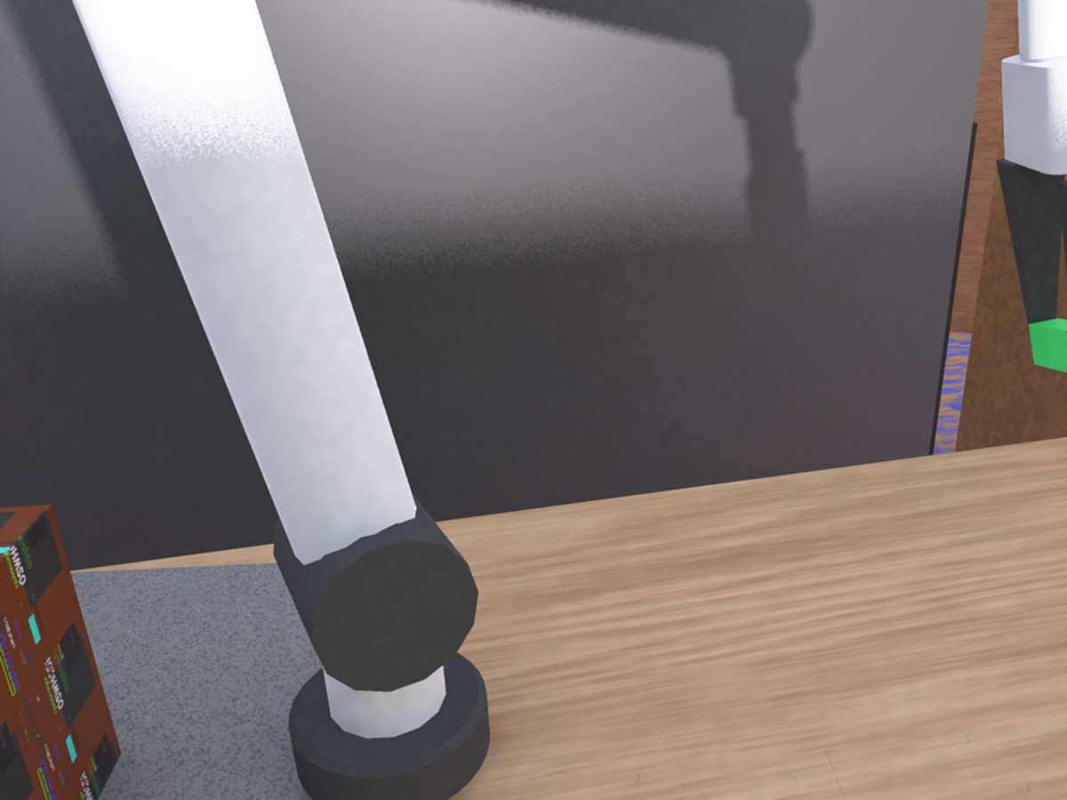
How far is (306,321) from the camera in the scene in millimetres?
367

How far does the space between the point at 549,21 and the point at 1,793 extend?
80.0 centimetres

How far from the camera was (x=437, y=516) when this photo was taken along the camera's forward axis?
110.9cm

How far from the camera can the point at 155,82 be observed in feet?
1.05

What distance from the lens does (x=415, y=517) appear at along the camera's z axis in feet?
1.43

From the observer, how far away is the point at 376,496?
0.41 metres

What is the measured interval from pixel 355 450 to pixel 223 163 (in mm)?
129

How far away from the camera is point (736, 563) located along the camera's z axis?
2.120 feet

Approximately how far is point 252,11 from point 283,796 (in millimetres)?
368

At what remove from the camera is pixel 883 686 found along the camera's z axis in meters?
0.52

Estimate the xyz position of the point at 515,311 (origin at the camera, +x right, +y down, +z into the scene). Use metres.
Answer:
(-0.020, -0.099, 1.031)

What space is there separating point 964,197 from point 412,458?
6.289 ft

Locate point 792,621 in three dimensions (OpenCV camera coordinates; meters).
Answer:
(0.163, 0.140, 0.582)

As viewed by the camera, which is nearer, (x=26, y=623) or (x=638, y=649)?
(x=26, y=623)

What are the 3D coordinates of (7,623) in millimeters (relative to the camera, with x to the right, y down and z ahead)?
(-227, 96, 399)

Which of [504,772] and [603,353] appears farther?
[603,353]

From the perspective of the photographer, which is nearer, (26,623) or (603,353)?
(26,623)

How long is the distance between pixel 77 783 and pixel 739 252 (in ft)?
2.75

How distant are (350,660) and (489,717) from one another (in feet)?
0.43

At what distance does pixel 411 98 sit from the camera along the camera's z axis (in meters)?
0.93

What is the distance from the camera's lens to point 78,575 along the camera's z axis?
0.67 meters

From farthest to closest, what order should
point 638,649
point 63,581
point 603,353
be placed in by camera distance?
point 603,353, point 638,649, point 63,581

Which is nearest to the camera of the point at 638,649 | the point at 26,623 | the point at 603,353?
the point at 26,623
